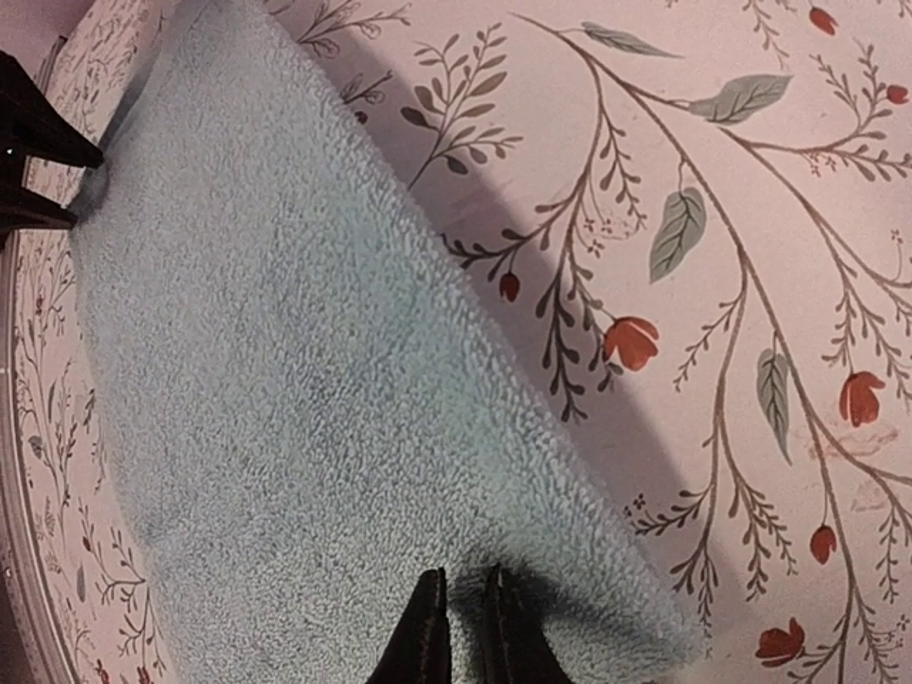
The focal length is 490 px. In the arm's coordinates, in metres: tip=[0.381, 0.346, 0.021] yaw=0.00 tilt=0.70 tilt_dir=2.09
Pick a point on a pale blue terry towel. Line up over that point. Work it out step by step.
Pale blue terry towel: at (328, 428)
Spot straight below the gripper: (473, 579)
Gap right in the image: about -0.038 m
Gap up in the image: about 0.034 m
Image right, in the arm's axes = (cos(yaw), sin(yaw)) = (cos(0.00), sin(0.00)) = (1.000, 0.000)
Image up, in the arm's axes = (-sin(yaw), cos(yaw)) = (0.000, 1.000)
Move = gap right * image right + gap up * image up = -0.038 * (1.000, 0.000) + 0.034 * (0.000, 1.000) = (-0.038, 0.034) m
Goal = tip + move = (0.381, 0.346) + (-0.038, 0.034) = (0.343, 0.380) m
Distance to move = sqrt((-0.038)^2 + 0.034^2) = 0.051 m
Lined up before moving (within 0.02 m)? 0.051 >= 0.02, so no
